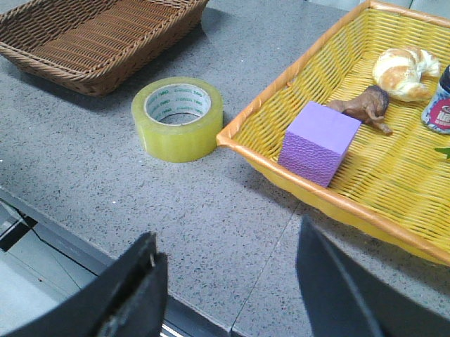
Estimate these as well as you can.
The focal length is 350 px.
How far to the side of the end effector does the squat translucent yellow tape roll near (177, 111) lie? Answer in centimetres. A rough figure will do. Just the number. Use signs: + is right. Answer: -7
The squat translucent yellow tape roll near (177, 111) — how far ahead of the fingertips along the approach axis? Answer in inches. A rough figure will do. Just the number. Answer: 15
